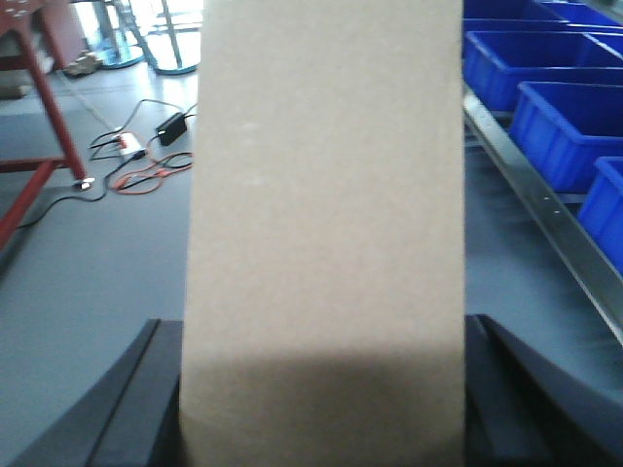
(1) Give me the range from the camera to the plain tan cardboard box @ (327,194). Report lengths in centimeters. Just the number.
Solution: 8.2
(2) please estimate depth for point (373,351)
Report lengths in centimeters. Just the number.
Solution: 7.7
(3) Camera-to-point (62,305) range in centimeters? Just the number.
Solution: 107.8
(4) Based on this photo, what's the distance between point (379,89) and the plain tan cardboard box @ (327,194) in centimeters? Just the number.
Solution: 2.0
(5) From where the camera is, is point (312,187) the more distant one compared to point (522,245)? True or false?
Solution: false
(6) How far from the camera would you say point (457,136) is in centimeters? Just the number.
Solution: 8.2
(7) What distance separates point (113,418) from the camera in centimeters? Just the number.
Solution: 7.4
(8) Please verify whether the lens is less than 4 centimetres from point (379,89). True or false?
Solution: false
